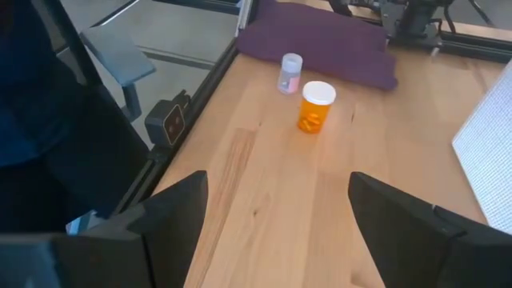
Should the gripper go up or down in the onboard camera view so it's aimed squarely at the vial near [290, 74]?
up

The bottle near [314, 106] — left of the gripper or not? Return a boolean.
false

